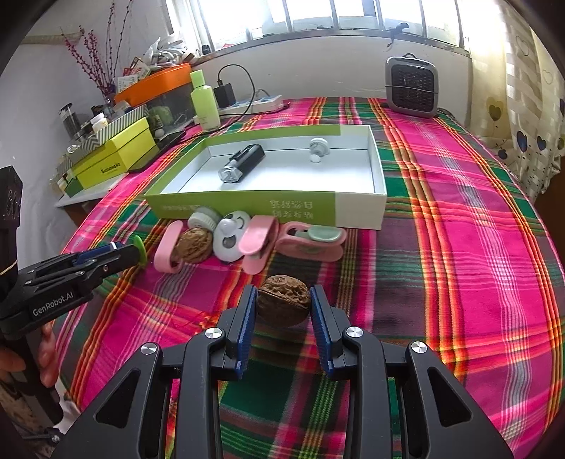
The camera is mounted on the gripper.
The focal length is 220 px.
I want to know how far the spot at pixel (388, 406) is from the camera. (in m)
0.041 m.
Find the difference in distance from the camera, the spot at pixel (228, 270) versus the spot at pixel (261, 387). (in m)
0.062 m.
Is the spot at pixel (215, 68) more in the foreground than the spot at pixel (321, 311)? (yes/no)
No.
distance from the spot at pixel (261, 387) to the spot at pixel (215, 68), in m?
0.844 m.
i need the depth for the spot at pixel (465, 245)
(in m)
0.133 m.
